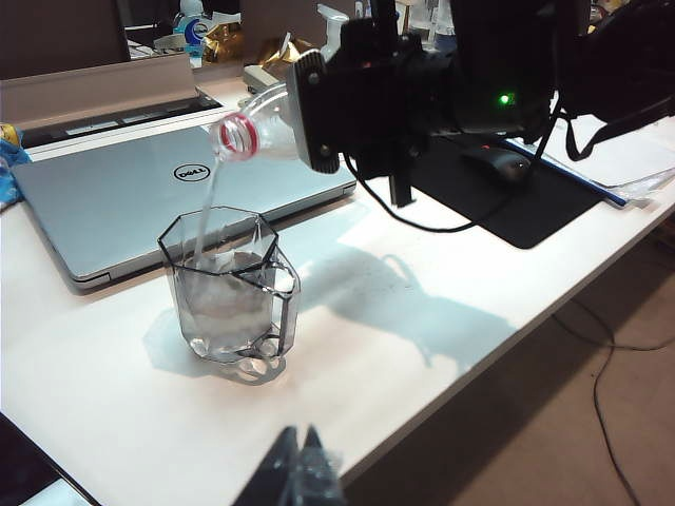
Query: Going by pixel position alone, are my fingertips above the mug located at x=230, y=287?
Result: no
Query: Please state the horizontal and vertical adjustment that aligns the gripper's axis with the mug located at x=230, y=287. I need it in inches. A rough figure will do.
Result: left: 3 in, down: 4 in
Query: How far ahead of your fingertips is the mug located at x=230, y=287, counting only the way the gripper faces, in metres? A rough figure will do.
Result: 0.20 m
